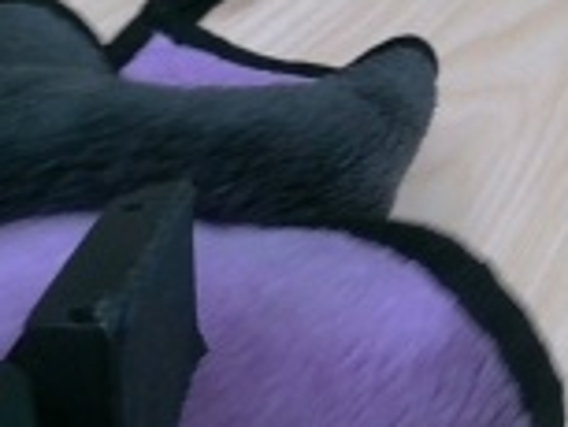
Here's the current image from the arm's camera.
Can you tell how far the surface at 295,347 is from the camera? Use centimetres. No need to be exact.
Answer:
15 centimetres
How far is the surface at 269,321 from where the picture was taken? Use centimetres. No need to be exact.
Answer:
15 centimetres
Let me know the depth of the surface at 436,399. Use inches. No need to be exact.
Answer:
6 inches
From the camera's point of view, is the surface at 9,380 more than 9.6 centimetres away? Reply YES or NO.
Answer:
NO
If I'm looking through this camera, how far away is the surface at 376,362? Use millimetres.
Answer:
151 millimetres
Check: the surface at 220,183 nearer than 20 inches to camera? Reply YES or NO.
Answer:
YES
